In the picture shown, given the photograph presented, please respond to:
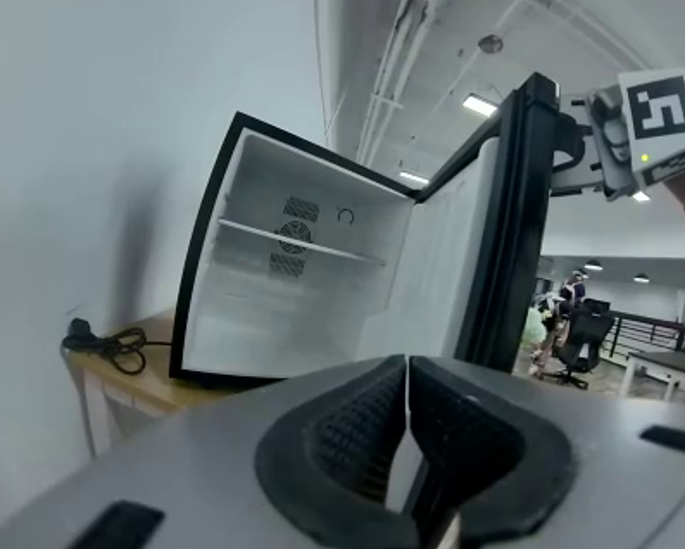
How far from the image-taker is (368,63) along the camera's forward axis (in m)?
2.665

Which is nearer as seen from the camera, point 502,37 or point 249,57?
point 249,57

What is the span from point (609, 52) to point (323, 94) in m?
2.828

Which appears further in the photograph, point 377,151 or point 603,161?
point 377,151

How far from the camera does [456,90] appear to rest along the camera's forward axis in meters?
2.877

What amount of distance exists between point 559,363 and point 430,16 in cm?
423.2

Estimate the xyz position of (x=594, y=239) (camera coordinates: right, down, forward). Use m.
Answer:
(5.209, -0.534, 3.838)

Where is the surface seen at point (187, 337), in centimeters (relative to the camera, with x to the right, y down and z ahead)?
(-27.4, 11.5, 45.1)

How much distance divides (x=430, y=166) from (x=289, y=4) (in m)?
4.567

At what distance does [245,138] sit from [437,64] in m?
3.506

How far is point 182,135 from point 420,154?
5054 millimetres

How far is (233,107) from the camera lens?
0.784m

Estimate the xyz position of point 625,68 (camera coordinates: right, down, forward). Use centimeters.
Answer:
(274.6, -199.5, 108.9)

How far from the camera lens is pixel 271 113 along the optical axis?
3.626ft

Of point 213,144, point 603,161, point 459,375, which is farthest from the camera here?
point 213,144

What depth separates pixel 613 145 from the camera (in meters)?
0.128

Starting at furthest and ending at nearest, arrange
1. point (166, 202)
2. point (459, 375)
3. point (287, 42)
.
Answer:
1. point (287, 42)
2. point (166, 202)
3. point (459, 375)

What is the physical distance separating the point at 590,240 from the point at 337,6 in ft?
19.892

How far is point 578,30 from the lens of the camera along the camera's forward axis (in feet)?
3.431

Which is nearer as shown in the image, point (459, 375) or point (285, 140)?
point (459, 375)

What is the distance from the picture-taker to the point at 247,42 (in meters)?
0.649

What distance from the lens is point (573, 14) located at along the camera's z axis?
94.2cm

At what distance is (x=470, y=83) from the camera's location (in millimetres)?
2634
